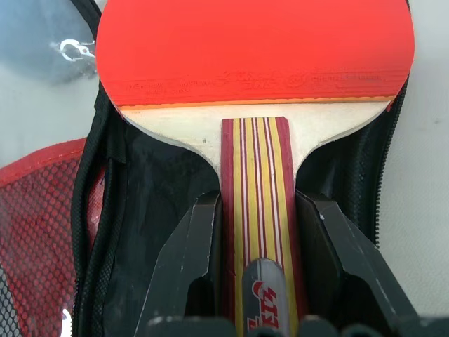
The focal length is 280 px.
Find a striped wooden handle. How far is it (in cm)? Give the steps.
Pixel: (257, 182)
Edge pixels: (224, 228), (297, 224)
Size in pixels = √((297 − 224)² + (228 − 224)²) = 73 px
Actual size ≈ 2.2 cm
Distance from the camera = focal length × actual size ÷ size in pixels = 280 × 2.2 ÷ 73 = 8.4 cm
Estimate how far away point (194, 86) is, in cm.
11.2
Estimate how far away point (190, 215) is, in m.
0.073
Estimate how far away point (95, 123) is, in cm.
15.1
